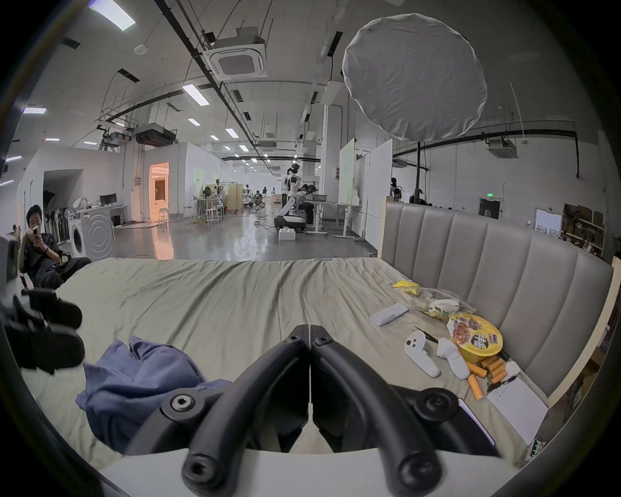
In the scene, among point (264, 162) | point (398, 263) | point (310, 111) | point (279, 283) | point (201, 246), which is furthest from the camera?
point (264, 162)

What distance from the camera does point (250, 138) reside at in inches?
255.62

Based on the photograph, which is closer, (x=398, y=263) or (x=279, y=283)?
(x=279, y=283)

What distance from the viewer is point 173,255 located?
252.8cm

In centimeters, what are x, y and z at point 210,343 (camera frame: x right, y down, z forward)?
(-25.4, 23.9, 38.1)

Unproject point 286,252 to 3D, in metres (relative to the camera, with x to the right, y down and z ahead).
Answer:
(-0.383, 0.059, 2.868)

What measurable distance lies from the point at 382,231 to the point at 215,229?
438.9 cm

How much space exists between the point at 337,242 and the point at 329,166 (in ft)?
10.118

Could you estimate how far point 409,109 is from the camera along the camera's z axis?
751 mm

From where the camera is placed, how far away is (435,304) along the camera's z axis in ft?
1.471

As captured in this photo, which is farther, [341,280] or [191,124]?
[191,124]

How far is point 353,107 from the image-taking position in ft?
16.478

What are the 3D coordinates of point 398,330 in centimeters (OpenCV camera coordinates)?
(25.7, 24.0, 46.5)

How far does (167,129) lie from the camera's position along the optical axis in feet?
14.393

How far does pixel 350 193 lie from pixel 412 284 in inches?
129.46

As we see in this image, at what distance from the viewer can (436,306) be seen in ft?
1.449

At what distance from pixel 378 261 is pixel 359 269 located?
0.615 ft

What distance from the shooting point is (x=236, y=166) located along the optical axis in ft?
21.661

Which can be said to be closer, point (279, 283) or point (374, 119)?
point (279, 283)

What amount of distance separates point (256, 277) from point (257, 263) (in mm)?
164

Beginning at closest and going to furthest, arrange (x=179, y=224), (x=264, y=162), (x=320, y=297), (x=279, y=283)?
(x=320, y=297), (x=279, y=283), (x=179, y=224), (x=264, y=162)

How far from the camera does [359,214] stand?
149.22 inches

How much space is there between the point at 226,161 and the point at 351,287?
793.4 centimetres
